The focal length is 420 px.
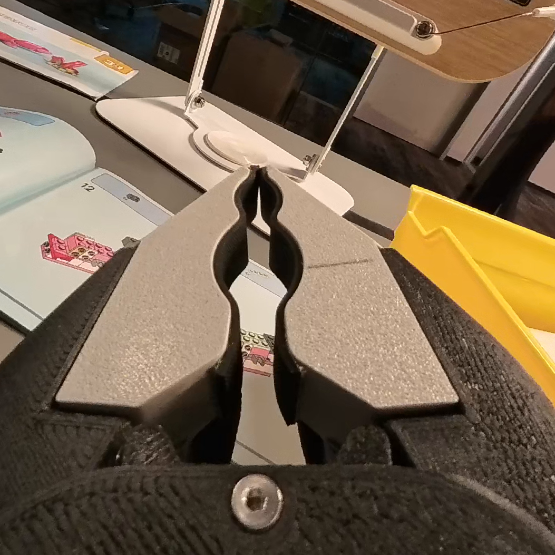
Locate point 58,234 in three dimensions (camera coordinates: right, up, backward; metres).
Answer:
(-0.117, 0.026, -0.218)

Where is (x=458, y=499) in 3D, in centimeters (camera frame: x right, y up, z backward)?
(2.1, -2.5, -5.7)

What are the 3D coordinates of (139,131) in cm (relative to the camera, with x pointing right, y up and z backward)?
(-11.9, 12.8, -33.8)

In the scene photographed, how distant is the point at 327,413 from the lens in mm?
75

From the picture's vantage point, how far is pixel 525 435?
67mm

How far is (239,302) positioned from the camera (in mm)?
246

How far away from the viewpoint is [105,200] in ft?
0.831

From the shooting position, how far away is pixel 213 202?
109 mm

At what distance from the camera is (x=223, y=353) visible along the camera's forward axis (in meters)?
0.075

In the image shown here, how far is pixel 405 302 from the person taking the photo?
0.279 feet

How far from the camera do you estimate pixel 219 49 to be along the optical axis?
101.57 inches

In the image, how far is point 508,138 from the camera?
2582 millimetres
